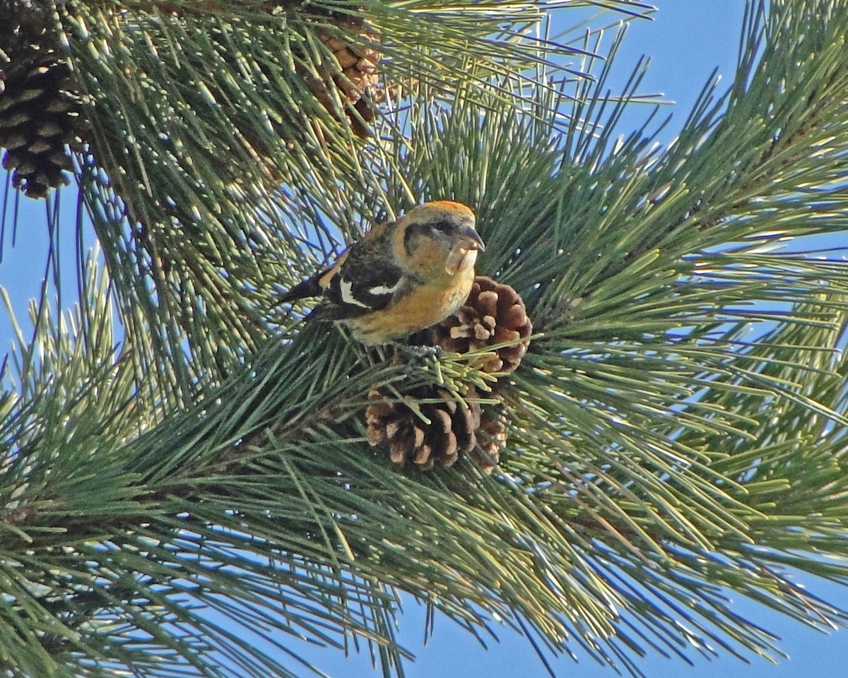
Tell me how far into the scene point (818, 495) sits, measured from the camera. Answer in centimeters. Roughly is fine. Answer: approx. 78 cm
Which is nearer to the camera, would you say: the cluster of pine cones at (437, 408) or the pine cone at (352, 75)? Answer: the cluster of pine cones
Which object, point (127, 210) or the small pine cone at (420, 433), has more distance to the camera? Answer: point (127, 210)
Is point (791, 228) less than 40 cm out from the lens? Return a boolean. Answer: false
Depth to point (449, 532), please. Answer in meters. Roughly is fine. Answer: approx. 0.74 m
